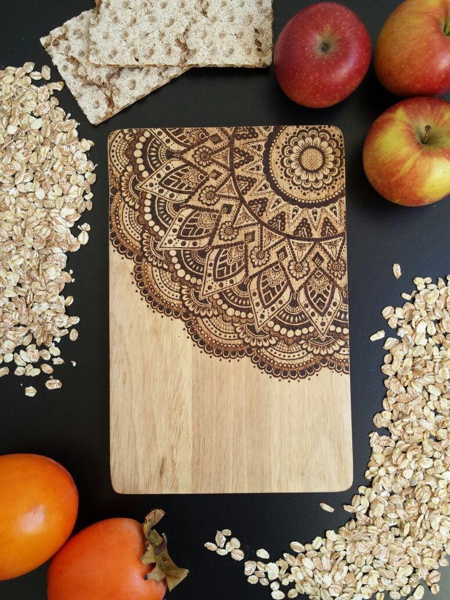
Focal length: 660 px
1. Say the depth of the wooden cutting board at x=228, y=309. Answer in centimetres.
42.0 centimeters.
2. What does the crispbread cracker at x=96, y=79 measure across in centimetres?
6.4 centimeters.
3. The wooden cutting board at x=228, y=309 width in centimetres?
15.1 centimeters.
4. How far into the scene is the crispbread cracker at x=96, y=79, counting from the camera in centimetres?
42.9 centimeters.
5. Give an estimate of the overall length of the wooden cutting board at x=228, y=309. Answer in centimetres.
23.1 centimeters.
